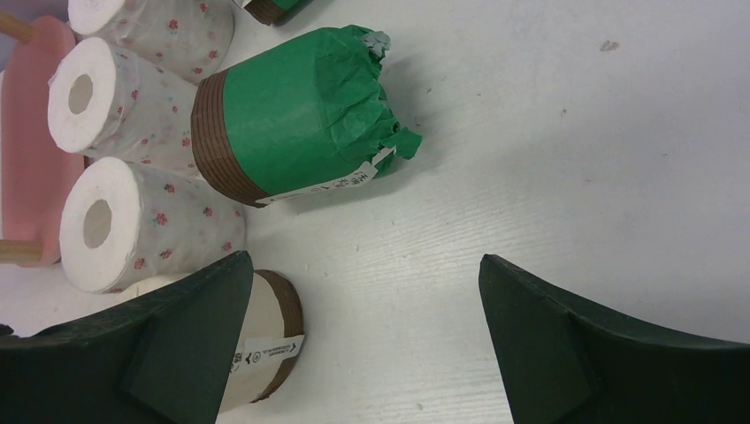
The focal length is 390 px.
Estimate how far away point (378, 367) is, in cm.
30.6
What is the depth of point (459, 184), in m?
0.30
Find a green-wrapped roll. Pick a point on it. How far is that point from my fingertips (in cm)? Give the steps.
Where the fingertips would meet: pixel (364, 258), depth ~ 14.9 cm
Green-wrapped roll: pixel (295, 123), depth ~ 25.5 cm
Forward = object depth - fingertip depth = 25.5 - 14.9 = 10.6 cm
Right of the fingertips ~ -4.8 cm
Down from the fingertips ~ -7.7 cm
Distance = sqrt(forward**2 + right**2 + down**2) = sqrt(10.6**2 + (-4.8)**2 + (-7.7)**2) = 14.0 cm
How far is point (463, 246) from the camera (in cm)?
29.0
